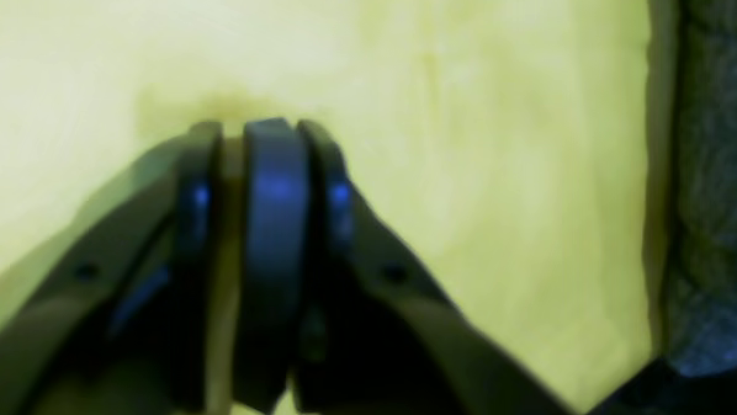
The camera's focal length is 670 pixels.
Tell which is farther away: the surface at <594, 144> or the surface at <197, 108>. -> The surface at <594, 144>
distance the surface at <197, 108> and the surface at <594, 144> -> About 111mm
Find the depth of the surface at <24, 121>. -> About 96mm
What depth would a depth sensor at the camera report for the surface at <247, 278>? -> About 92mm
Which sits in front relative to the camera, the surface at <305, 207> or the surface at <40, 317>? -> The surface at <40, 317>
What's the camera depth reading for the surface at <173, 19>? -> About 108mm
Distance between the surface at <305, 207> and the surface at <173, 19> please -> About 42mm
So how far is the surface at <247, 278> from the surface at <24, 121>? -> About 43mm
